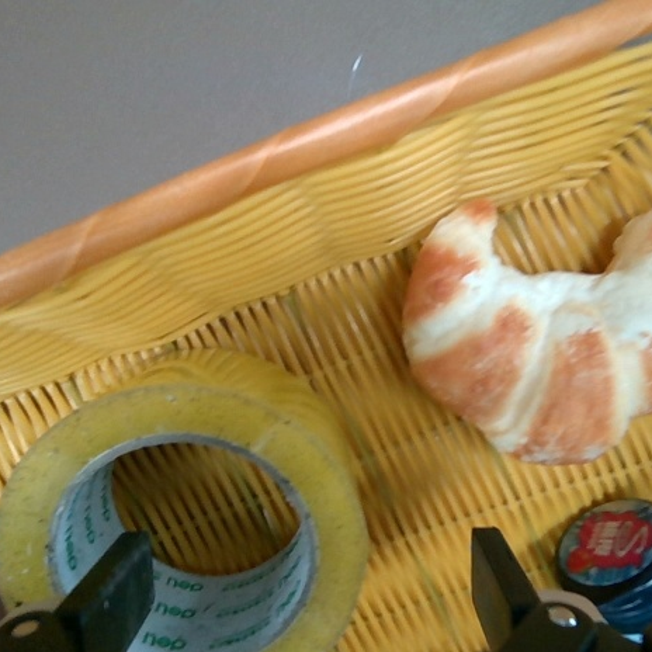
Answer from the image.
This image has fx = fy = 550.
Is the robot's tool lined up with the tape at (271, 617), allowing 2 cm of error?
Nope

Where does the yellow basket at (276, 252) lie vertically with respect to the gripper's line of approach, according to the wrist camera?
Up: 8.5 cm

How do I reposition the tool tip sideways and up or down so it's aimed at the croissant?
Right: 7.0 cm, up: 5.4 cm

In the gripper frame, what is the left/right and up/down move toward the small can?
Right: 10.8 cm, down: 1.8 cm

Operator question: is the yellow basket on the right of the gripper?
Nope

